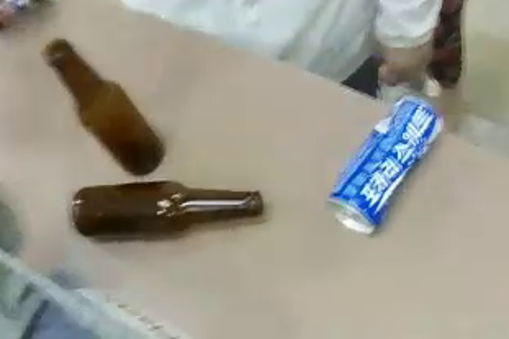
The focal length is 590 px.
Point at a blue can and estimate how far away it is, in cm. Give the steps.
Position in the image: (403, 138)
Edge pixels: (344, 225), (425, 100)
Size in the image = √((425 − 344)² + (225 − 100)²) = 149 px
Real size ≈ 14.0 cm
Depth = focal length × real size ÷ size in the image = 590 × 14.0 ÷ 149 = 55.4 cm
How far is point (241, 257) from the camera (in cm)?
56.4
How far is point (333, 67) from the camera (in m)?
0.768
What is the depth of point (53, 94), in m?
0.727
